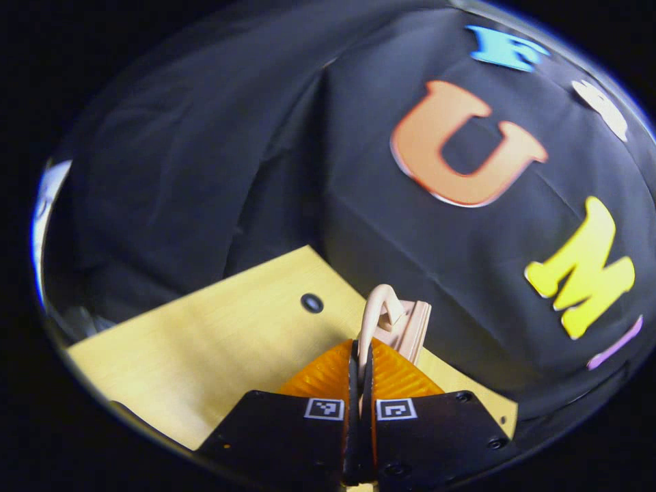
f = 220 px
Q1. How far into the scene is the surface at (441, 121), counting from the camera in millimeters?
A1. Roughly 318 mm.

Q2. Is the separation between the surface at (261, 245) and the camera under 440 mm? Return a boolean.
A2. False

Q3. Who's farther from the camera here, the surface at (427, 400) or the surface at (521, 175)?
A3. The surface at (521, 175).

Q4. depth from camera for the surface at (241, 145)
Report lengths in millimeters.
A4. Roughly 405 mm.

